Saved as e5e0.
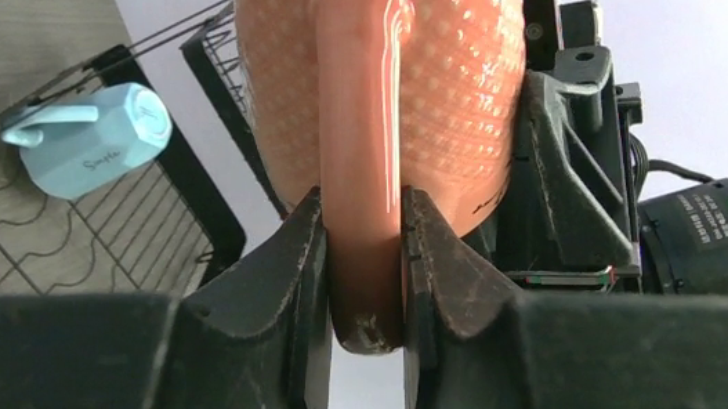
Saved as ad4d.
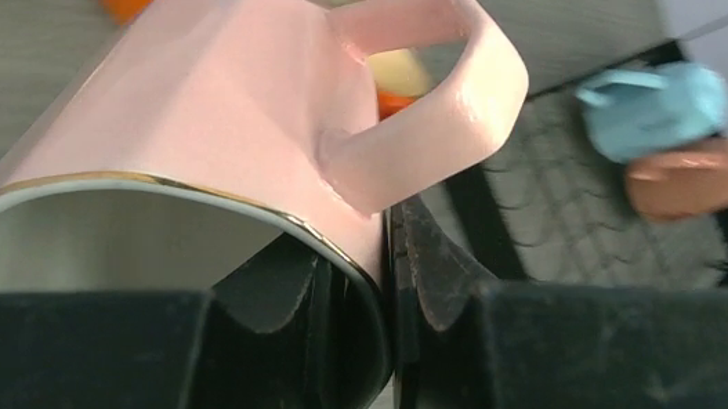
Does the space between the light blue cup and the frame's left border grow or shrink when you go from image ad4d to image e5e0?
shrink
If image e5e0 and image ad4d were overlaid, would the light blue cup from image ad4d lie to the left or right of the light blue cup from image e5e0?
right
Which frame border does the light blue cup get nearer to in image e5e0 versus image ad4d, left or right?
left
